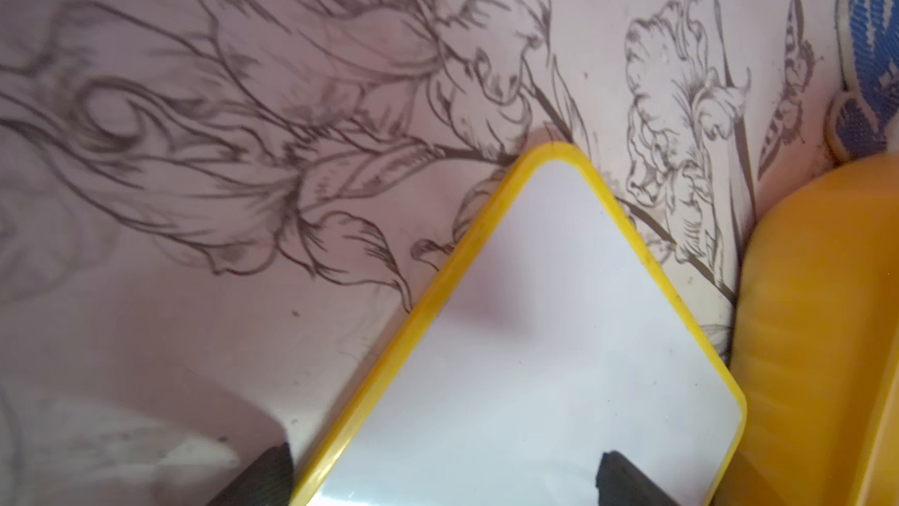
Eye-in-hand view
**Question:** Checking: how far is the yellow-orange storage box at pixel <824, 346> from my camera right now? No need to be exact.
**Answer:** about 7 inches

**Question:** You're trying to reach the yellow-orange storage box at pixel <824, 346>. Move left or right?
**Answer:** right

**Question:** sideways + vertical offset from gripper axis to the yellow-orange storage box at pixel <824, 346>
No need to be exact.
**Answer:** right by 8 inches, down by 1 inch

